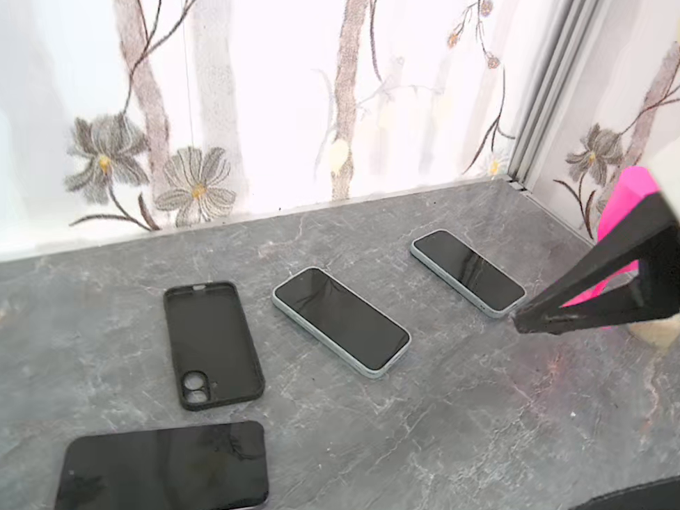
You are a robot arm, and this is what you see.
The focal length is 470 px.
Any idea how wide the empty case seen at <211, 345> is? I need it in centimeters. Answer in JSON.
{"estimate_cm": 7.7}
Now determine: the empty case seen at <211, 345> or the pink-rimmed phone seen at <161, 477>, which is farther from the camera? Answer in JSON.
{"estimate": "empty case"}
